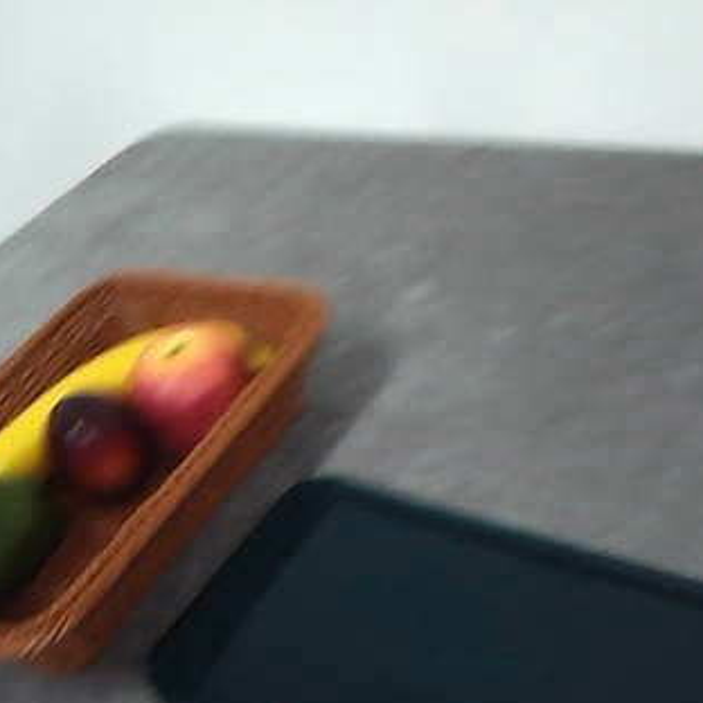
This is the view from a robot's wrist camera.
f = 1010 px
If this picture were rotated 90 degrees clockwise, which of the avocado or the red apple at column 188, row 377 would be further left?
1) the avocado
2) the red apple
1
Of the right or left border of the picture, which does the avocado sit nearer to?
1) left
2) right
1
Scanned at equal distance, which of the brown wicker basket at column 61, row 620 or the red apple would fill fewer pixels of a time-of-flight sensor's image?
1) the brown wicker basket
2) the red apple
2
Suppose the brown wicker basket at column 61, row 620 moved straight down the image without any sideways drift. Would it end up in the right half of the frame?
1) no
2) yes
1
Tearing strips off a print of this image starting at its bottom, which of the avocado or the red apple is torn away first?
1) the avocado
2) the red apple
1
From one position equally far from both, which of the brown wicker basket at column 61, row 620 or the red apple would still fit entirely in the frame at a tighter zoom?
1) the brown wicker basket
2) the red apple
2
